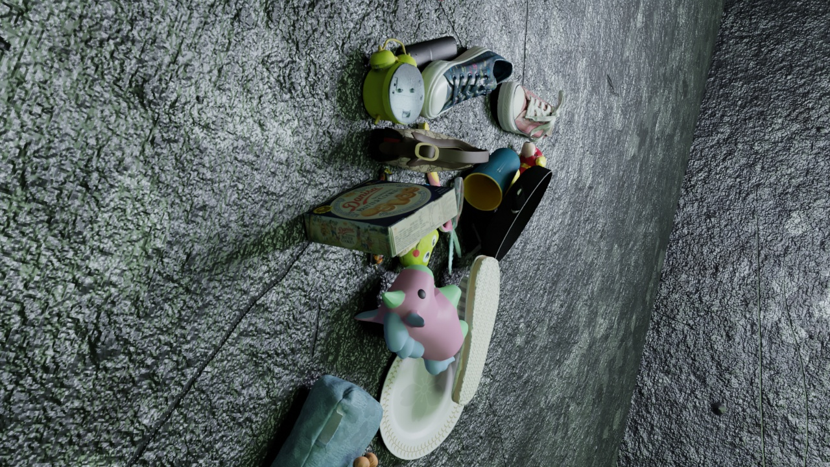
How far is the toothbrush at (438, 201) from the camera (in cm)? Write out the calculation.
Opposite edges: (439, 186), (439, 226)
Real size across the line of sight ≈ 6.6 cm
Apparent size = 226 - 186 = 40 px
Focal length ≈ 600 px
Depth = focal length * real size / apparent size = 600 * 6.6 / 40 = 99.0 cm
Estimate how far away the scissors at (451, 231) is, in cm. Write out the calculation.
Opposite edges: (453, 179), (450, 274)
Real size across the line of sight ≈ 16.4 cm
Apparent size = sqrt((453 - 450)^2 + (274 - 179)^2) = 95 px
Depth = focal length * real size / apparent size = 600 * 16.4 / 95 = 103.6 cm
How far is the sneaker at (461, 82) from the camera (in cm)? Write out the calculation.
Opposite edges: (421, 110), (512, 69)
Real size across the line of sight ≈ 15.9 cm
Apparent size = sqrt((512 - 421)^2 + (110 - 69)^2) = 100 px
Depth = focal length * real size / apparent size = 600 * 15.9 / 100 = 95.4 cm
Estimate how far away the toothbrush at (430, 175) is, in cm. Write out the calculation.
Opposite edges: (422, 122), (434, 185)
Real size across the line of sight ≈ 10.4 cm
Apparent size = sqrt((434 - 422)^2 + (185 - 122)^2) = 64 px
Depth = focal length * real size / apparent size = 600 * 10.4 / 64 = 97.5 cm
